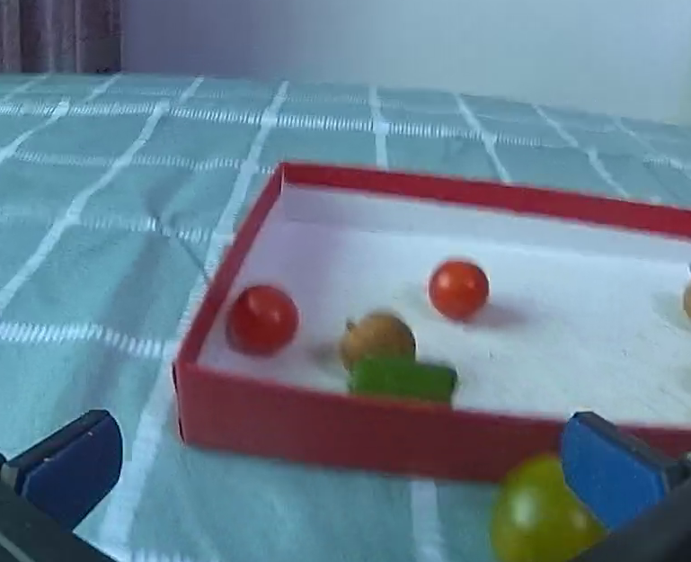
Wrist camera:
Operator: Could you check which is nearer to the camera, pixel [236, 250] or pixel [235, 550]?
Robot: pixel [235, 550]
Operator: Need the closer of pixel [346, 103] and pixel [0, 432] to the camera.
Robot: pixel [0, 432]
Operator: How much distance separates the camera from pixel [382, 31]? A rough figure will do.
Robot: 1.17 metres
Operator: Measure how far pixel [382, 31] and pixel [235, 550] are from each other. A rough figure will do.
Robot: 1.14 metres
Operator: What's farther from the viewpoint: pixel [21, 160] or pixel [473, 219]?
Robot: pixel [21, 160]
